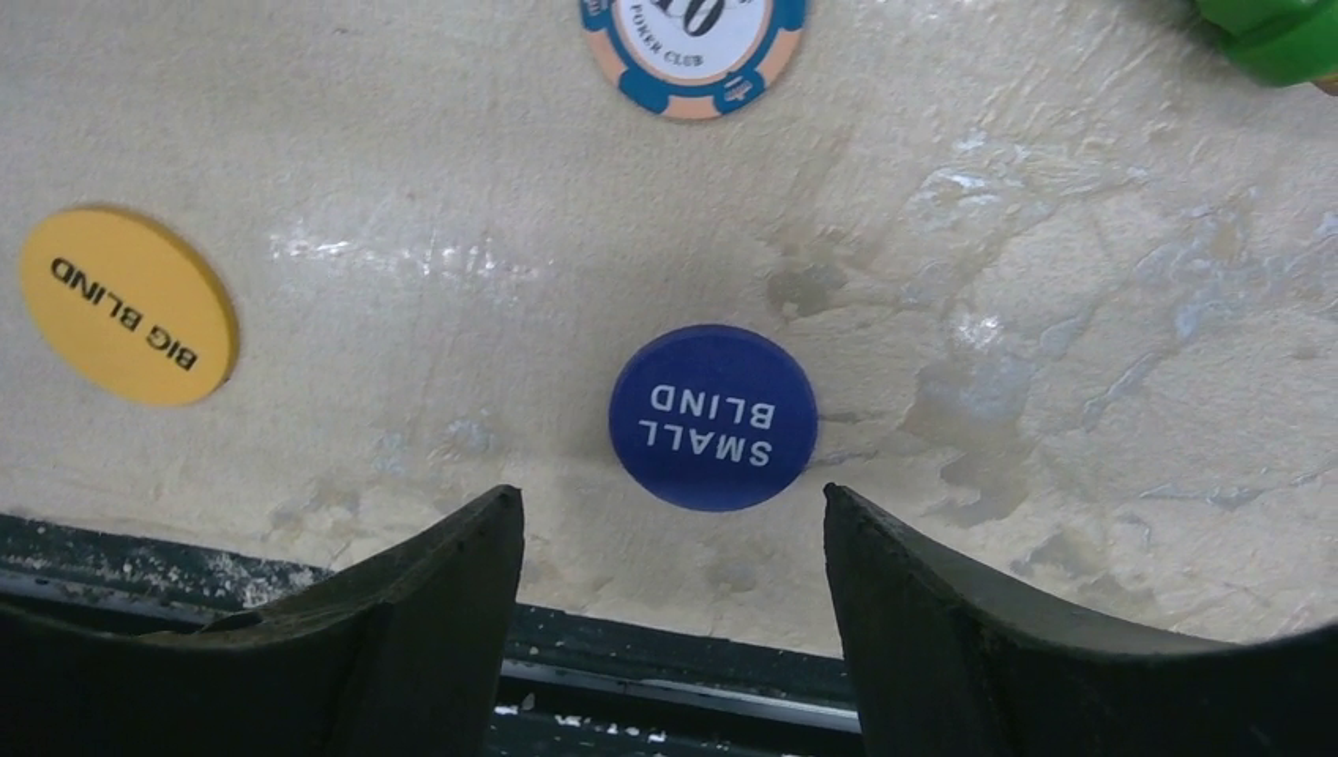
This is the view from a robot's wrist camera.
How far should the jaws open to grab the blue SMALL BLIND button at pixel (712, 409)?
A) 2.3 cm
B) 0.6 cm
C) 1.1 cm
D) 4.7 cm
D) 4.7 cm
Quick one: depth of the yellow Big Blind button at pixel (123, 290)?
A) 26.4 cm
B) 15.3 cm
B) 15.3 cm
